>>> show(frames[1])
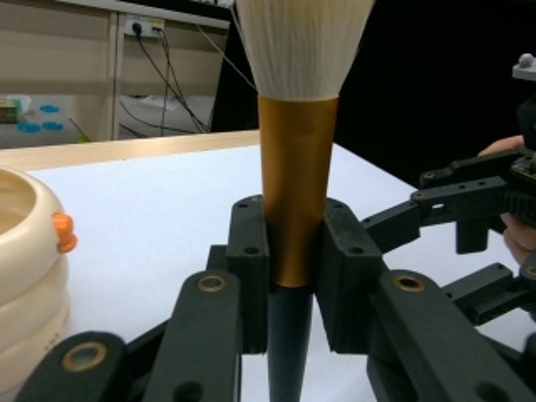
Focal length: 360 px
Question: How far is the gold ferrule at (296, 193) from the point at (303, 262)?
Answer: 0.8in

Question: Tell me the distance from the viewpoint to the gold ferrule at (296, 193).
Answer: 3.4in

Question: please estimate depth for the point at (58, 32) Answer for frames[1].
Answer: 53.6in

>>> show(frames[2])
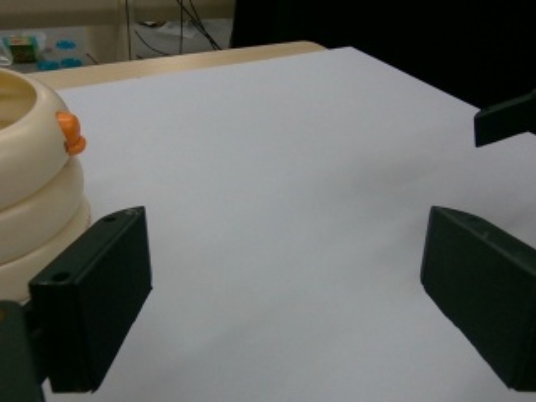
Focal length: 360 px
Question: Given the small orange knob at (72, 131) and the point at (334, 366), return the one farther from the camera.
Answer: the point at (334, 366)

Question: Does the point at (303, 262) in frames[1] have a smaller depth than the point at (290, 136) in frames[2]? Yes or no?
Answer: yes

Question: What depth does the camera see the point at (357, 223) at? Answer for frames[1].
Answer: 3.6in

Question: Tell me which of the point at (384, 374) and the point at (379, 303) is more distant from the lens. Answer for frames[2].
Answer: the point at (379, 303)

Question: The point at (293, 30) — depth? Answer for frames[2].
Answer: 55.4in

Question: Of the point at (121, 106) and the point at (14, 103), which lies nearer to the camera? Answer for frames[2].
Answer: the point at (14, 103)

